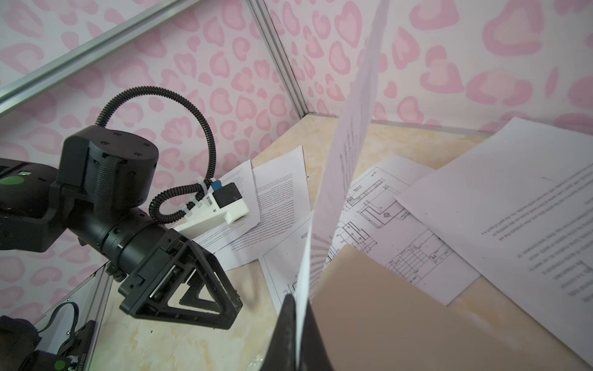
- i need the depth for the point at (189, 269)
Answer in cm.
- About 18.9 centimeters from the camera.
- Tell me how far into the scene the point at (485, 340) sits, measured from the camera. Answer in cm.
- Close to 17.4 centimeters.
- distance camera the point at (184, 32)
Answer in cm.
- Looks like 54.6 centimeters.
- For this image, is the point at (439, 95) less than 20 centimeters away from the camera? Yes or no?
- no
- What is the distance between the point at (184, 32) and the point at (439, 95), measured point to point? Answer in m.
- The distance is about 0.618 meters.
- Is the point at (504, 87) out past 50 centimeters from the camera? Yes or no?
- no
